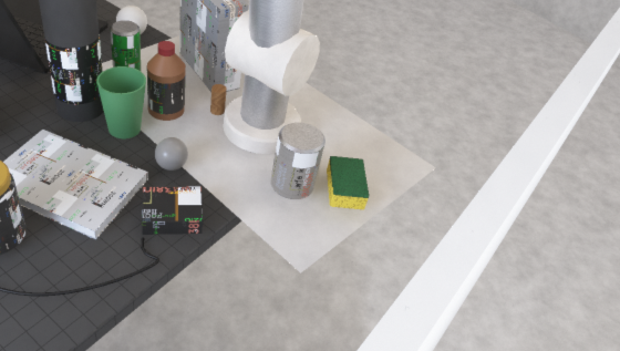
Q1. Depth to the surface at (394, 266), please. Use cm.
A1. Around 203.6 centimeters.

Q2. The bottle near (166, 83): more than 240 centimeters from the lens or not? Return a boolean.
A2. False

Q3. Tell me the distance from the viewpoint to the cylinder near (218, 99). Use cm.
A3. Around 102.0 centimeters.

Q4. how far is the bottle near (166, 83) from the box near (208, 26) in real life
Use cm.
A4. Around 14.8 centimeters.

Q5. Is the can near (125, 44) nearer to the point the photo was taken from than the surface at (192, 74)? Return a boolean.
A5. True

